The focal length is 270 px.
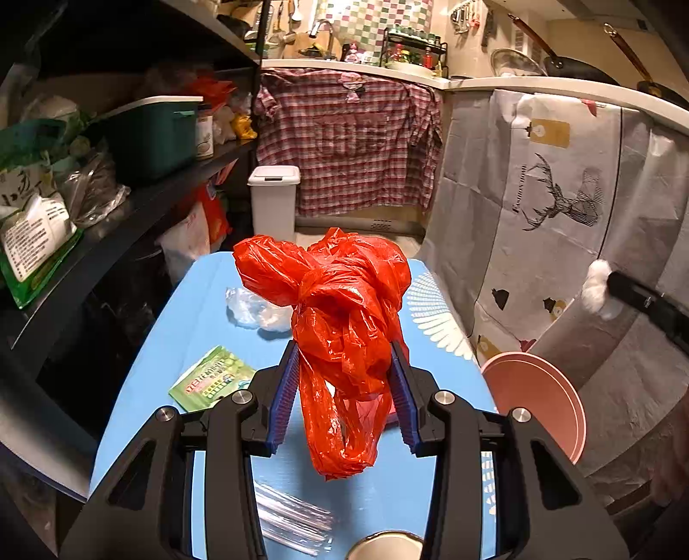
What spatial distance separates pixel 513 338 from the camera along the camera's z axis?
23.40 inches

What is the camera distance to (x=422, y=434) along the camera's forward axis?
0.064m

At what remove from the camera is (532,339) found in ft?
1.740

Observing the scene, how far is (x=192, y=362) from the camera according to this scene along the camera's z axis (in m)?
0.283

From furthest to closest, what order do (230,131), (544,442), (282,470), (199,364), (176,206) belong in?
(230,131) > (176,206) > (199,364) > (282,470) > (544,442)

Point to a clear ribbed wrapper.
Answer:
[293,521]

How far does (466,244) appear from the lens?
84.7 cm

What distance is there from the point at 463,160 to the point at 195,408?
3.401 ft

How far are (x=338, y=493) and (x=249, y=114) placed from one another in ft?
3.911

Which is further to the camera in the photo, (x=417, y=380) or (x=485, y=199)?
(x=485, y=199)

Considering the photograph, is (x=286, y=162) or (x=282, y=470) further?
(x=286, y=162)

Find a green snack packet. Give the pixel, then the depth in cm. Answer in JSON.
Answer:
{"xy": [211, 379], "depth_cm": 26.0}

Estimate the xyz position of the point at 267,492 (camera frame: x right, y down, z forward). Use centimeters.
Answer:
(-7.1, 19.4, 17.8)

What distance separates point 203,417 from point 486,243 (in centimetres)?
80.4

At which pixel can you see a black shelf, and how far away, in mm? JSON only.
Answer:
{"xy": [142, 202], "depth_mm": 307}

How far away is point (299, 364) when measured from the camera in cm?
11.4

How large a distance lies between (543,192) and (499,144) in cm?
23.4

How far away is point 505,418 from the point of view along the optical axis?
0.218 feet

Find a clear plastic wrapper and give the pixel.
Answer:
(254,310)

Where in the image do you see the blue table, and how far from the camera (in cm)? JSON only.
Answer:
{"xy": [198, 310], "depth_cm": 35.8}

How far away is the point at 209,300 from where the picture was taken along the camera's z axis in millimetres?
381

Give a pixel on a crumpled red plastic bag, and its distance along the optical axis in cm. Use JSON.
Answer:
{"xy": [339, 310], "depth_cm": 11.6}

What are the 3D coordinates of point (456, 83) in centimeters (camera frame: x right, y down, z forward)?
(46.0, -81.1, 79.5)
